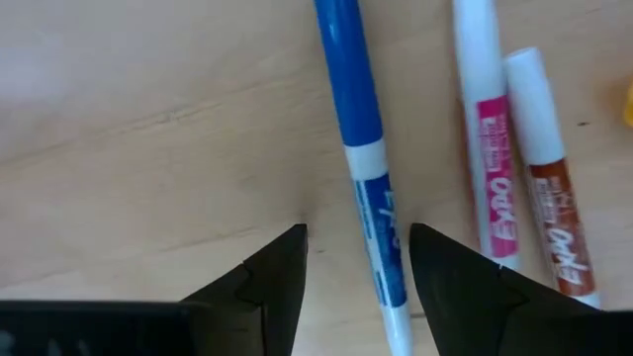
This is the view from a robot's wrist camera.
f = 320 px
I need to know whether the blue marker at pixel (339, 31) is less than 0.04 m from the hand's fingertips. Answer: no
